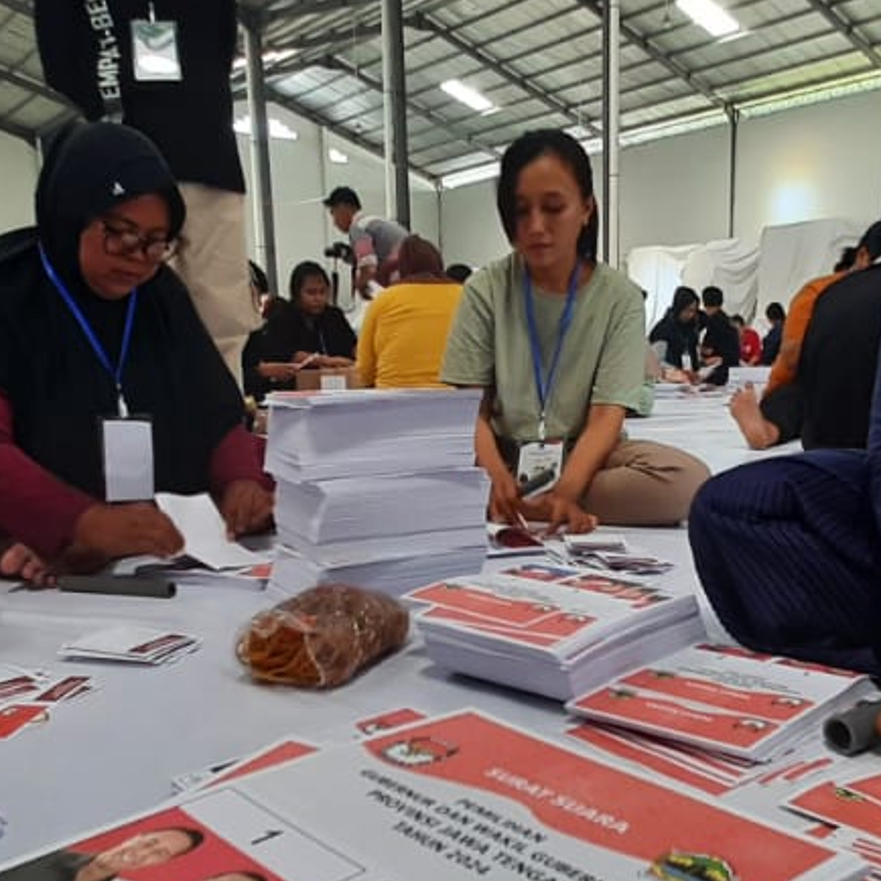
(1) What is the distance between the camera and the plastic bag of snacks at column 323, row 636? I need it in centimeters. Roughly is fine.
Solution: Roughly 114 cm.
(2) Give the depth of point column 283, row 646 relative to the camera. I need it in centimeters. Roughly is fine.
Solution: Roughly 116 cm.
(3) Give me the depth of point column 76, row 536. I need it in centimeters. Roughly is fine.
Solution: Roughly 157 cm.
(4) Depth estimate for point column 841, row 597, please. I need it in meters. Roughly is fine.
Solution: Roughly 1.13 m.
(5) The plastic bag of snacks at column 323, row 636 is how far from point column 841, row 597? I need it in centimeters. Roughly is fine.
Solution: Roughly 50 cm.
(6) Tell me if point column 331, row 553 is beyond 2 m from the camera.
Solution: No.
